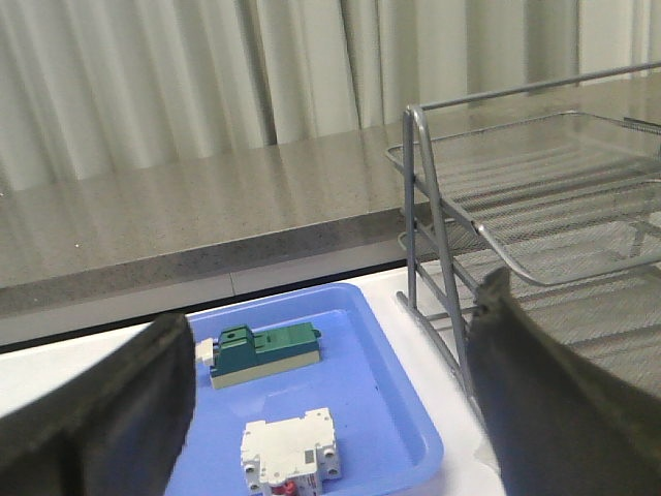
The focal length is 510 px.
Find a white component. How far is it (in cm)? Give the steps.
Location: (290, 451)
Edge pixels: (240, 464), (336, 449)
Span in the image = sqrt((336 - 240)^2 + (464 - 449)^2) = 97 px
Real span: about 7.5 cm
Depth = focal length * real span / span in the image = 510 * 7.5 / 97 = 39.4 cm
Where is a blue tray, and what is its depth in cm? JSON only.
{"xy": [398, 402], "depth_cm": 45.7}
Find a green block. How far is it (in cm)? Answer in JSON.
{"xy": [262, 351], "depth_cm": 53.9}
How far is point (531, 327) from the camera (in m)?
0.09
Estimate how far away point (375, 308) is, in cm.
65.3
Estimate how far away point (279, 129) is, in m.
1.19
